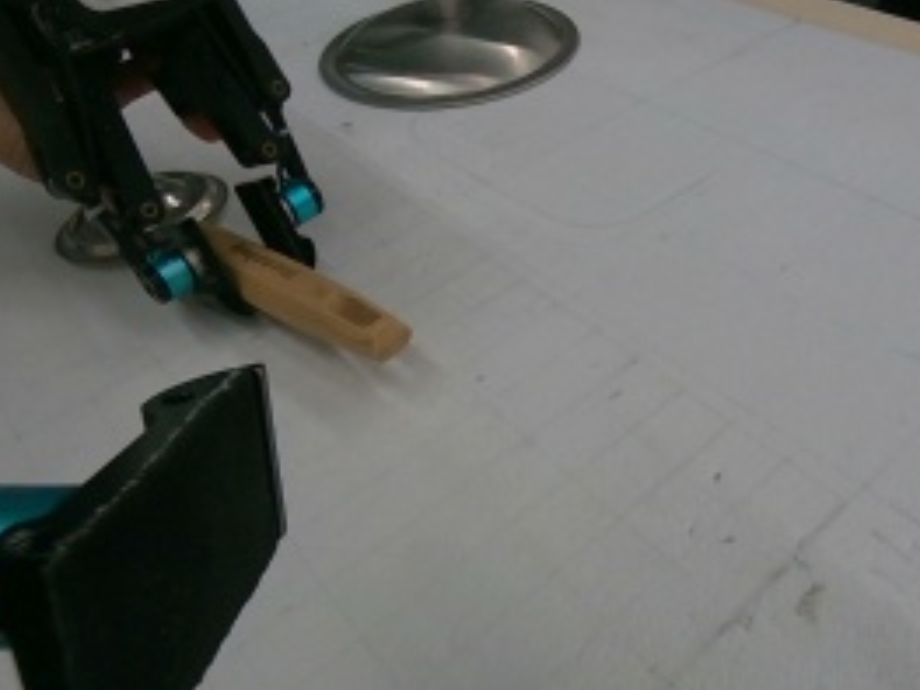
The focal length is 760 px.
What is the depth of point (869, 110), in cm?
35.5
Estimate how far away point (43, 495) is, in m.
0.068
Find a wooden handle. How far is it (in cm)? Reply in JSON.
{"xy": [320, 306], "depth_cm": 25.0}
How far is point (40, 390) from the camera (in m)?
0.260
